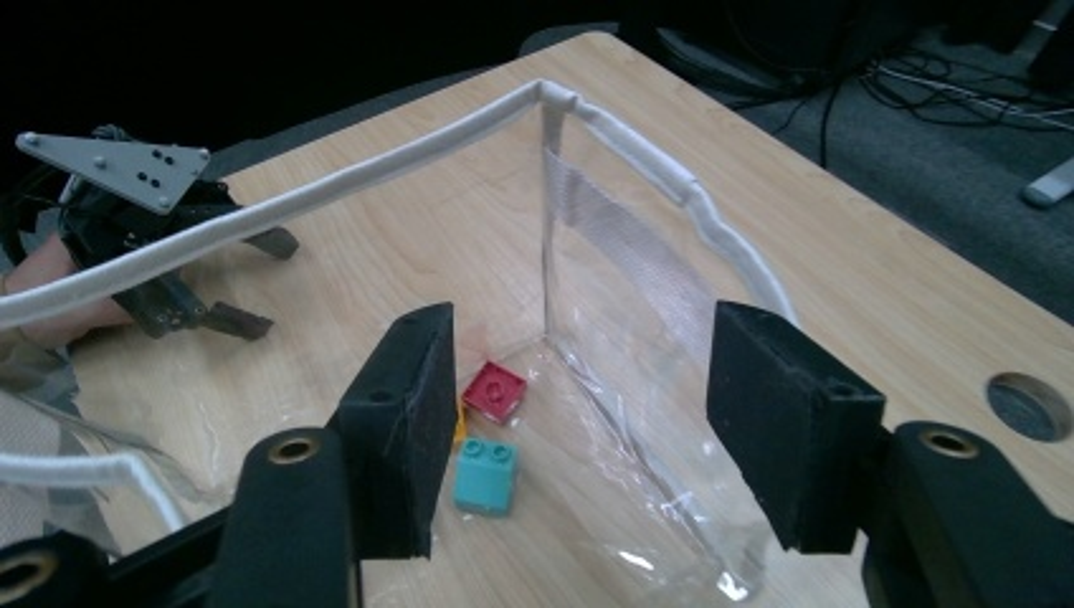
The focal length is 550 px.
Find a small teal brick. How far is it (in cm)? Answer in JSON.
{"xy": [482, 475], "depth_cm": 31.2}
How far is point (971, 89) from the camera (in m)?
1.657
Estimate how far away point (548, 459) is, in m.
0.342
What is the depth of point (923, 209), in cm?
137.5
